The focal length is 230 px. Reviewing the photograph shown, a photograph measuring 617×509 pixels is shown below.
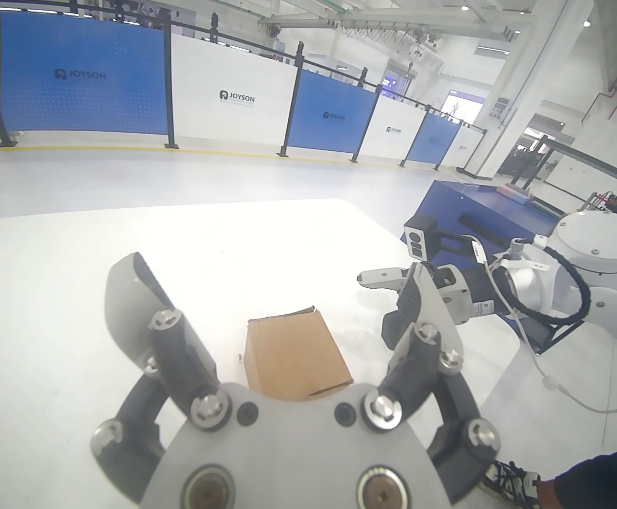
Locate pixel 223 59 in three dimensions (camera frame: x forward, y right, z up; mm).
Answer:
(2339, -806, 2061)

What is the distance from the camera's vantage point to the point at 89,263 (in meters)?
0.33

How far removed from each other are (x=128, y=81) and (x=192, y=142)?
80.8cm

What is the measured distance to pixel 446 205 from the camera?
26.05 inches

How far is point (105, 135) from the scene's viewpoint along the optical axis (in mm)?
2268

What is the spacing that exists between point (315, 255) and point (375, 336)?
200 mm

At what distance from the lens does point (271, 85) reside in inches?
105.91

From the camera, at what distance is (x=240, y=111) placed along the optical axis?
8.964ft

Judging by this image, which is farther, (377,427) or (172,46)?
(172,46)

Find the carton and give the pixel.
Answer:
(294, 354)

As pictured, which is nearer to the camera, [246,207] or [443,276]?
[443,276]

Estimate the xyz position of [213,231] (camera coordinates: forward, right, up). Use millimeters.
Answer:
(470, -177, 47)

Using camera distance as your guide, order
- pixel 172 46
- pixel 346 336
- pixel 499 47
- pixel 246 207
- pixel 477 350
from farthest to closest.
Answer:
pixel 499 47 > pixel 172 46 > pixel 246 207 > pixel 477 350 > pixel 346 336

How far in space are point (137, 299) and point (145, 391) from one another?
0.097ft

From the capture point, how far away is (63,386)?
0.21 metres

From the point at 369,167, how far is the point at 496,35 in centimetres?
391.3

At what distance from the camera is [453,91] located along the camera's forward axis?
5219 millimetres

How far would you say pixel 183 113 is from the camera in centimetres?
249.4
